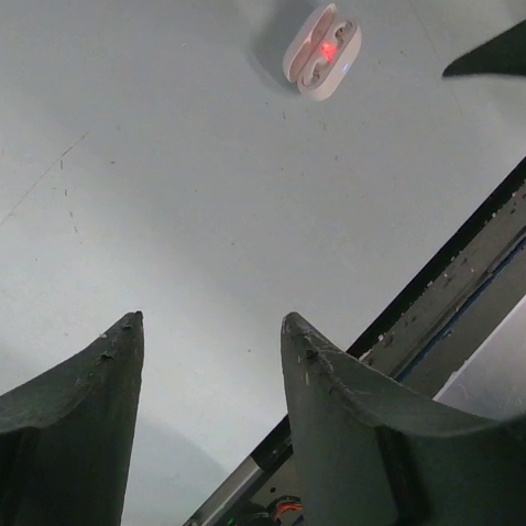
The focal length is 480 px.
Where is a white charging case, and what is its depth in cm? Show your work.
Location: (324, 50)
Endpoints: (297, 35), (348, 70)
Apparent size = √((348 - 297)² + (70 - 35)²) = 62 px
True size ≈ 4.7 cm
Depth = focal length · true size / apparent size = 480 · 4.7 / 62 = 36.4 cm
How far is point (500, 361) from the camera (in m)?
0.556
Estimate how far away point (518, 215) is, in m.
0.508
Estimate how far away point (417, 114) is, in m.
0.429
